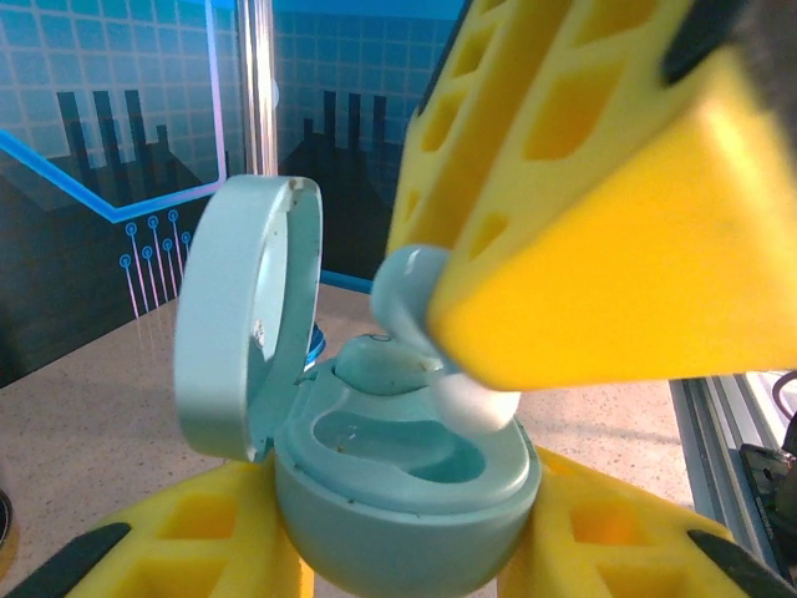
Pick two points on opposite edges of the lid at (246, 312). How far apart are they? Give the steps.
True span ≈ 3.8 cm
Opposite edges: (227, 457), (264, 177)
Span in the image = √((264 - 227)² + (457 - 177)²) = 282 px
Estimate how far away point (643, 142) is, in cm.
3.6
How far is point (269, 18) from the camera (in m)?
0.74
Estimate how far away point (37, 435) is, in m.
0.47
